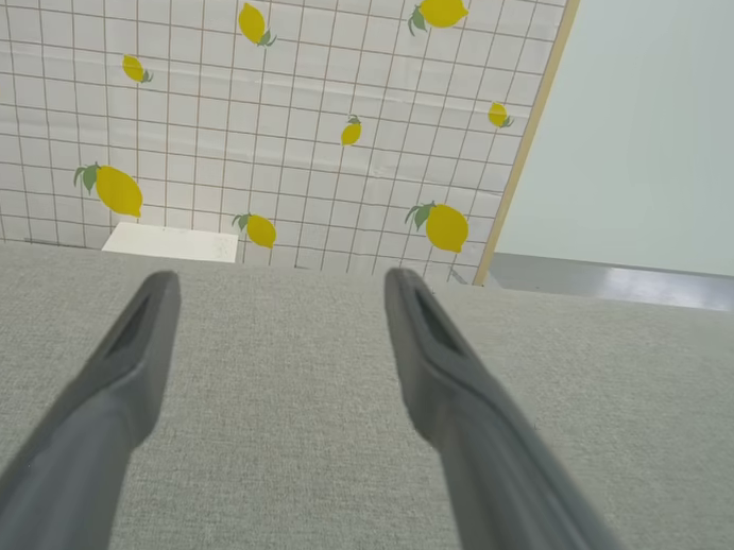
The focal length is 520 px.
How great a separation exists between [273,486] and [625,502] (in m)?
0.170

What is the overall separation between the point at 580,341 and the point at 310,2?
1.955 ft

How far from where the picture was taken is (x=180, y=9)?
2.324 feet

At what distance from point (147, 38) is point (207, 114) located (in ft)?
0.464

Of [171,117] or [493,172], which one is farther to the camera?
[493,172]

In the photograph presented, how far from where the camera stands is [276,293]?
38.0cm

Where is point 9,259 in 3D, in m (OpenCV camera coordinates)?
(-0.266, -0.011, 0.350)

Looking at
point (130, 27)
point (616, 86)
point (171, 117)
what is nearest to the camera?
point (130, 27)

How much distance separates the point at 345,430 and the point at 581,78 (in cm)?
98.2

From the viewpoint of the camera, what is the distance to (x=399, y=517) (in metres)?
0.239

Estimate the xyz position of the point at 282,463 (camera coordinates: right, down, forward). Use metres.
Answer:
(-0.040, 0.088, 0.247)

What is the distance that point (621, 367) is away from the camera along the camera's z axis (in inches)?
15.37

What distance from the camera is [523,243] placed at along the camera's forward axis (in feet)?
3.991

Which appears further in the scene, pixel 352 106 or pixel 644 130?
pixel 644 130

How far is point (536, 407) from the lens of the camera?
1.078 ft

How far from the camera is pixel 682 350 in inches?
17.04

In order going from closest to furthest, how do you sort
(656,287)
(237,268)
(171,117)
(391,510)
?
1. (391,510)
2. (237,268)
3. (171,117)
4. (656,287)

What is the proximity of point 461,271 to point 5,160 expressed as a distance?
816 millimetres

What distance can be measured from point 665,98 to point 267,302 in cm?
103.4

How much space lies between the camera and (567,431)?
1.038 feet

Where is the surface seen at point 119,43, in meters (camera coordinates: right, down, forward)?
(-0.365, -0.349, 0.715)

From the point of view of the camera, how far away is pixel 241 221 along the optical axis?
895 millimetres

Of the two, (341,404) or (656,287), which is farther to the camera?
(656,287)
